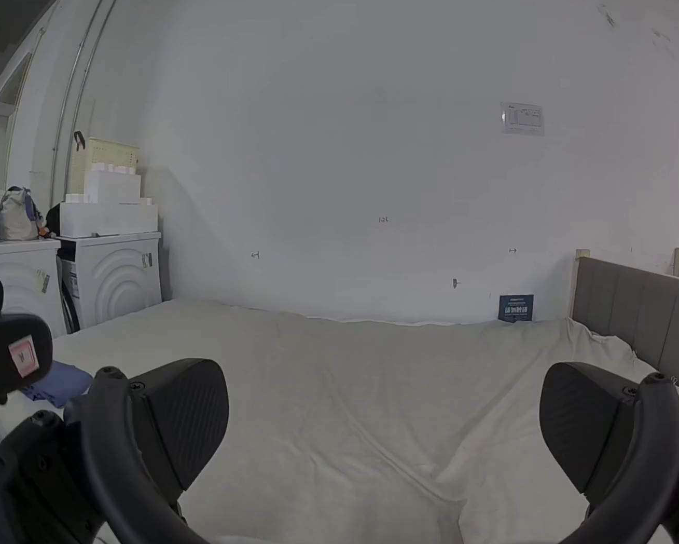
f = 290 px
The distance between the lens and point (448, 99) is 115 cm.
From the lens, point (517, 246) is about 119 cm away.
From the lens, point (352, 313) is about 141 cm away.
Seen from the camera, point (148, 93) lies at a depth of 156 cm.
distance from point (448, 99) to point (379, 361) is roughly 118 cm
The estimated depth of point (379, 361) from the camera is 93 cm.
